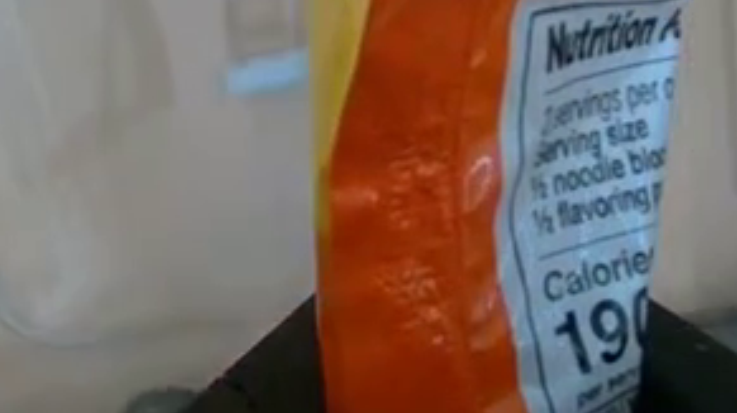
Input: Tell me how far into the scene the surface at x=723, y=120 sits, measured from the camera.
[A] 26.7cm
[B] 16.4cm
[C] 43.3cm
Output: [A]
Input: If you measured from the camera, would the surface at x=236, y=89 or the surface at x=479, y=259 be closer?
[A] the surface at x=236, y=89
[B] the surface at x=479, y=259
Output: [B]
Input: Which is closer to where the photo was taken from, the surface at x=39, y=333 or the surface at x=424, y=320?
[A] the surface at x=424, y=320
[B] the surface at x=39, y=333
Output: [A]
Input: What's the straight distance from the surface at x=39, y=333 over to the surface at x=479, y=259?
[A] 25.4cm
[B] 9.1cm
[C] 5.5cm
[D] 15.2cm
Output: [A]
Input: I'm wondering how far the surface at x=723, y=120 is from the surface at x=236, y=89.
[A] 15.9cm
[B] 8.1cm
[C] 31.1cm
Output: [A]
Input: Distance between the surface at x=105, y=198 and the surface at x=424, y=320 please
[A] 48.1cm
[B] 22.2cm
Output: [B]
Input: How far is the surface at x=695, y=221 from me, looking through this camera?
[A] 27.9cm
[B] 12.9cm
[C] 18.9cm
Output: [A]
